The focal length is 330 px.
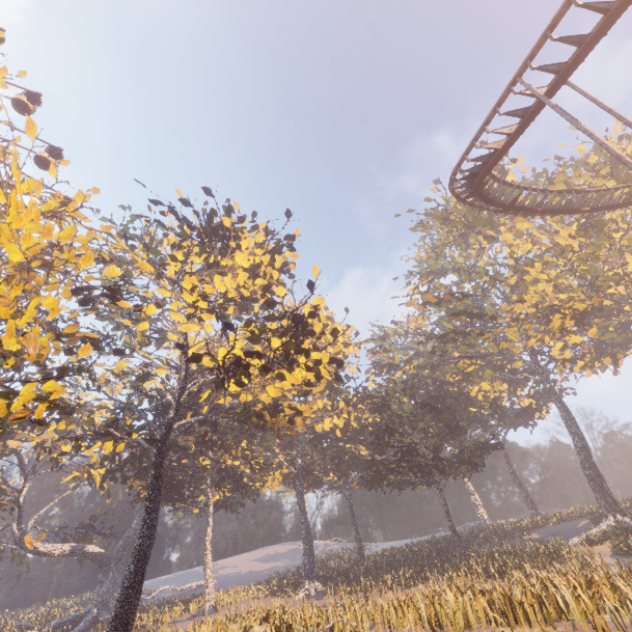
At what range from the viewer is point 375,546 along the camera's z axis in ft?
207

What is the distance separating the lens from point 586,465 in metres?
31.2

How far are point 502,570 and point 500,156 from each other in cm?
2723

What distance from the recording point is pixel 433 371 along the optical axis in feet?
145

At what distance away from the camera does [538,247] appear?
1322 inches

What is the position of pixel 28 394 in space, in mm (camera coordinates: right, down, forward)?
(-7937, 2175, 9300)

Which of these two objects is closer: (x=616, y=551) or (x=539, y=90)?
(x=539, y=90)

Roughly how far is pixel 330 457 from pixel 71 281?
1663 inches

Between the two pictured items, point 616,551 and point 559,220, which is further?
point 559,220

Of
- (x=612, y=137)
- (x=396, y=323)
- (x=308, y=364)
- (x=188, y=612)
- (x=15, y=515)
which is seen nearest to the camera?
(x=308, y=364)

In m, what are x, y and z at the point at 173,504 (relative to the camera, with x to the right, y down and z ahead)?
(-15.22, 20.21, 36.09)

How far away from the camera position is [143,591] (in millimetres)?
59567

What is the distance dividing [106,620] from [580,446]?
55052 mm

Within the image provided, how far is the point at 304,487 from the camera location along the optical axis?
44201 millimetres

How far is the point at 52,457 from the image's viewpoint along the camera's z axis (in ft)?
128

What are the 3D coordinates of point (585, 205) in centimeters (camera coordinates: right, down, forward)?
(2014, -821, 2442)

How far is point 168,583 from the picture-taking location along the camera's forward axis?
6778 cm

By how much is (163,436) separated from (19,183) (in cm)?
1860

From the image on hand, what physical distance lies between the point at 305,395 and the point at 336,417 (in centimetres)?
2059

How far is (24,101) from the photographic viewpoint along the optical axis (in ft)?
103

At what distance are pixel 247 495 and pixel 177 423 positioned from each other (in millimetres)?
23988

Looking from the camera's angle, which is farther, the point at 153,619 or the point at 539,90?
the point at 153,619

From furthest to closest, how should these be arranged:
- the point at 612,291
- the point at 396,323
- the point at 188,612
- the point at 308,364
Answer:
the point at 396,323 > the point at 188,612 > the point at 612,291 > the point at 308,364
